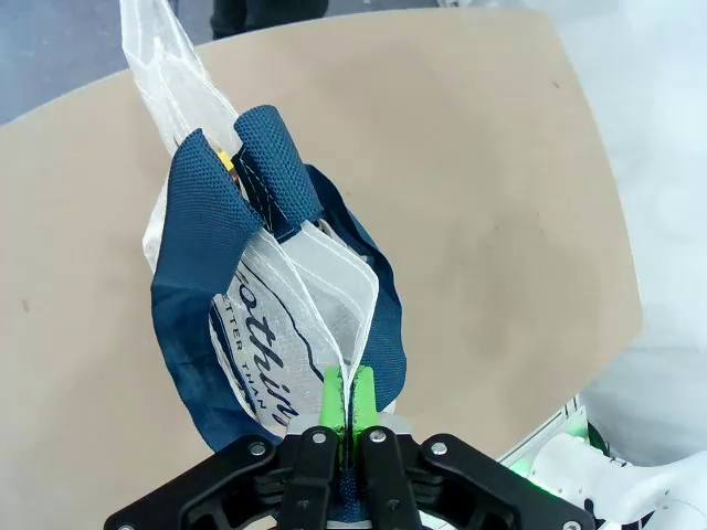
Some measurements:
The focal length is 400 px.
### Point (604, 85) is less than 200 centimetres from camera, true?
yes

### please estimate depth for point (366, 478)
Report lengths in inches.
Depth: 3.5 inches.

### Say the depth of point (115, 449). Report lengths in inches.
Maybe 12.7 inches.

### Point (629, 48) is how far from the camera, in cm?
71.1 centimetres or so.

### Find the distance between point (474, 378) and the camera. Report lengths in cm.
Estimated at 45.9 centimetres.

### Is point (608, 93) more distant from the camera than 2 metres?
no

